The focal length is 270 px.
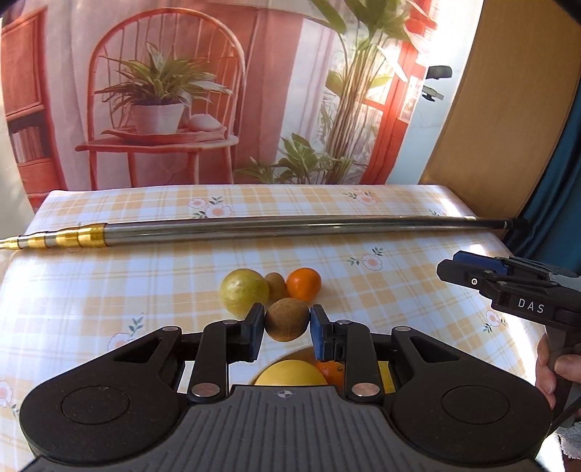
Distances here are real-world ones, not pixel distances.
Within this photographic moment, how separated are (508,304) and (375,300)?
18.3 centimetres

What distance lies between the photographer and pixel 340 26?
1.613ft

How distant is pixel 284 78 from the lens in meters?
0.581

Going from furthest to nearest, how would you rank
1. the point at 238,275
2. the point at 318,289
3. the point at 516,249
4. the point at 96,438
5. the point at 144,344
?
the point at 516,249
the point at 318,289
the point at 238,275
the point at 144,344
the point at 96,438

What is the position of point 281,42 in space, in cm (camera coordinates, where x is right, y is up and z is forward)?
(-0.7, 47.8, 50.8)

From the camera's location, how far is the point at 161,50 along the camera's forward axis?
1.497ft

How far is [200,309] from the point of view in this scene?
26.3 cm

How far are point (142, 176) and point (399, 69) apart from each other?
0.784 meters

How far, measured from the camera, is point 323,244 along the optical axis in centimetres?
36.8

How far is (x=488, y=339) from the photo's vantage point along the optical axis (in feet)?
0.923

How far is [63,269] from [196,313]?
19.0cm

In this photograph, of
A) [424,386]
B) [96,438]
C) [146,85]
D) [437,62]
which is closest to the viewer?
[96,438]

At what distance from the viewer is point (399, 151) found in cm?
78.0

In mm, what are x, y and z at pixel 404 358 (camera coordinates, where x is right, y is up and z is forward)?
(38, -36, 74)

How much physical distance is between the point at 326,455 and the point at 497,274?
0.651 feet

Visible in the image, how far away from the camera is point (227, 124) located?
2.114 feet

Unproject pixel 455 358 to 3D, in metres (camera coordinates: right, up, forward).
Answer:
(0.055, -0.036, 0.069)

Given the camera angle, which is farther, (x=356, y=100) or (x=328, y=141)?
(x=328, y=141)

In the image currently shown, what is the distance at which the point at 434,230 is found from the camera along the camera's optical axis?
1.431 feet

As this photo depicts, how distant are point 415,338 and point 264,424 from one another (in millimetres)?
62

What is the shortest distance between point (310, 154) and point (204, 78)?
36.5 cm

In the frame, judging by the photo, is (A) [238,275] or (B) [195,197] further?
(B) [195,197]

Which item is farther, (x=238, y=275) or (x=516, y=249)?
(x=516, y=249)
